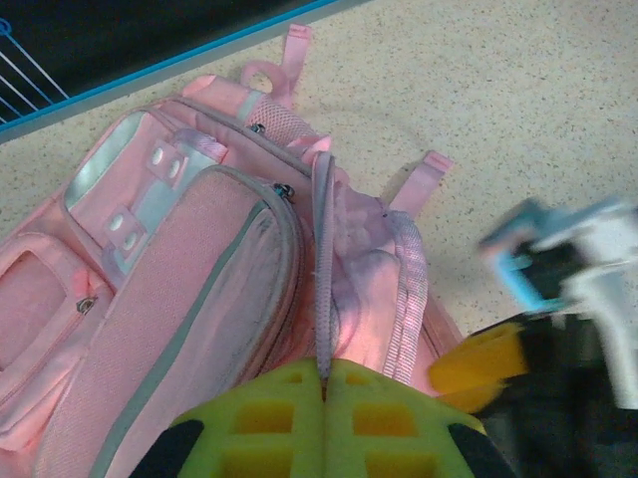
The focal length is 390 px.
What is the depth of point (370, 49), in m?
0.440
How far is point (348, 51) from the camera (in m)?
0.440
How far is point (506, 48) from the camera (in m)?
0.433
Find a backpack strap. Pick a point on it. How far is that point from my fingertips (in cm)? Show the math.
Where the fingertips would meet: pixel (324, 380), depth ≈ 9.3 cm
Backpack strap: pixel (424, 179), depth ≈ 38.5 cm
Forward = object depth - fingertip depth = 38.5 - 9.3 = 29.2 cm
Right of the fingertips ≈ 10.3 cm
Down from the fingertips ≈ -9.3 cm
Straight-line distance = √(forward² + right² + down²) = √(29.2² + 10.3² + (-9.3)²) = 32.3 cm
